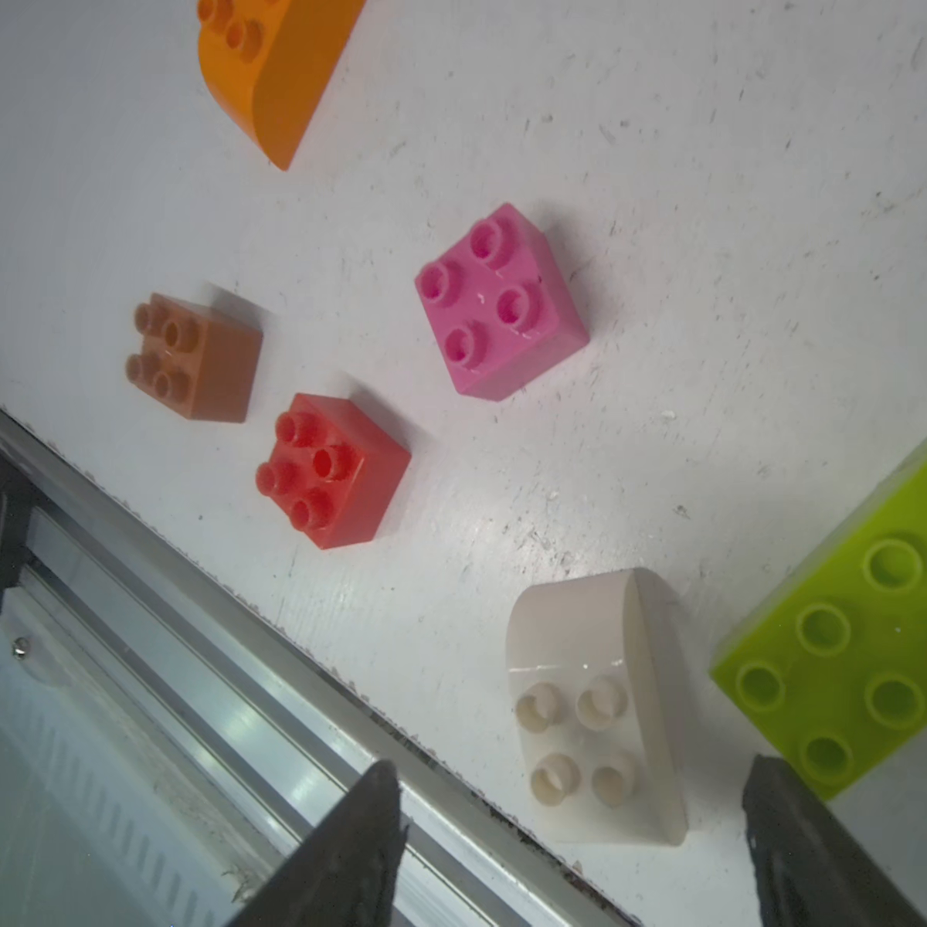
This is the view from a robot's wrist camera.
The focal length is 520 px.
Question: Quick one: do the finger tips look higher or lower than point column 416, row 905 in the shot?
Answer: higher

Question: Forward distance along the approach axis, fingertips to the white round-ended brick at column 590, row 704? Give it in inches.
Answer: 0.8

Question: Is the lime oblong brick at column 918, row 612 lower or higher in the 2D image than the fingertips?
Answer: higher

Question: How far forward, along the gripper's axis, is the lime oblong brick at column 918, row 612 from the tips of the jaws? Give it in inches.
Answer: 0.3

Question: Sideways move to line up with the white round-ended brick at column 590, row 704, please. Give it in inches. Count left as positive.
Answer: -0.3

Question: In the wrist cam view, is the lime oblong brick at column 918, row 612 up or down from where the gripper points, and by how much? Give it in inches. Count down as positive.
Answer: -1.1

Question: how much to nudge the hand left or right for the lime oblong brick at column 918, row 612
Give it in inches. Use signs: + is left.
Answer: -2.4

